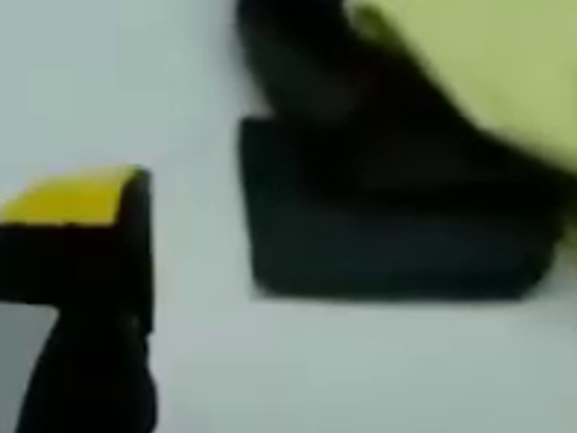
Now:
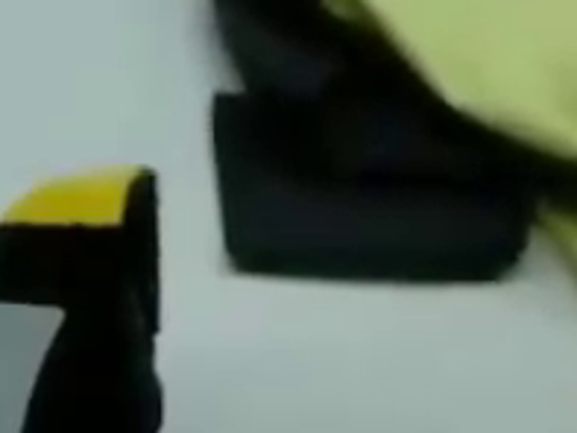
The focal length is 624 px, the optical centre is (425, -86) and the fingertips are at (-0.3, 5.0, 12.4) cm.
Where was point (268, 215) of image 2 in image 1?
[295, 239]
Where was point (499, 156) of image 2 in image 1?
[524, 177]
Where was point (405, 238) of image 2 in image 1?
[430, 259]
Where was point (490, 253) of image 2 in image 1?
[515, 271]
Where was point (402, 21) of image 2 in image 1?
[427, 40]
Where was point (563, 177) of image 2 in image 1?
out of view
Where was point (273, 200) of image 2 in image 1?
[300, 224]
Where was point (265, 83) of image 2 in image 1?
[292, 107]
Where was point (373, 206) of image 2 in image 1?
[398, 228]
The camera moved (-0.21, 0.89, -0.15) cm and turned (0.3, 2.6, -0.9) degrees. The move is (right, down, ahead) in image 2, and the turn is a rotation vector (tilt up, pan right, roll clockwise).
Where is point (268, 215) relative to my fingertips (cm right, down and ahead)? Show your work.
Match in image 1: (295, 239)
Lens distortion: too large to triangulate
Depth ≈ 17.2 cm
Right of the camera ≈ -4.9 cm
Down from the camera ≈ 9.3 cm
From the fingertips = (right, down, depth) - fingertips = (-4.9, 9.3, 17.2) - (-0.3, 5.0, 12.4) = (-4.6, 4.3, 4.8) cm
Between the fingers? no
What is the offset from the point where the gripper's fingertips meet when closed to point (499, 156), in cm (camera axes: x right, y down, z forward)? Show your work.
Match in image 1: (524, 177)
Lens distortion: too large to triangulate
Depth ≈ 21.9 cm
Right of the camera ≈ 2.7 cm
Down from the camera ≈ 9.0 cm
From the fingertips = (right, down, depth) - fingertips = (2.7, 9.0, 21.9) - (-0.3, 5.0, 12.4) = (3.0, 4.0, 9.5) cm
Between the fingers? no
